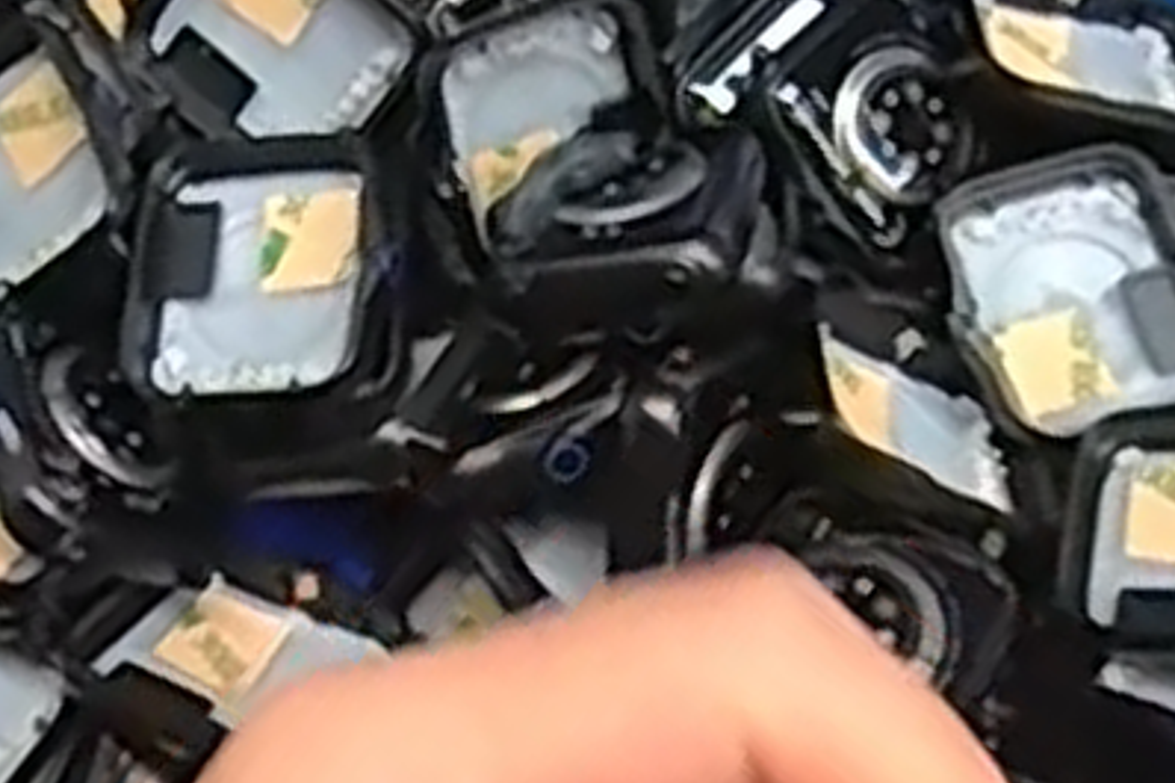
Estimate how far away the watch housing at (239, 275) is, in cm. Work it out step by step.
Opposite edges: (129, 268), (387, 268)
Actual size ≈ 3.8 cm
Apparent size = 387 − 129 = 258 px
Focal length ≈ 2050 px
Distance = focal length × actual size / apparent size = 2050 × 3.8 / 258 = 30.2 cm
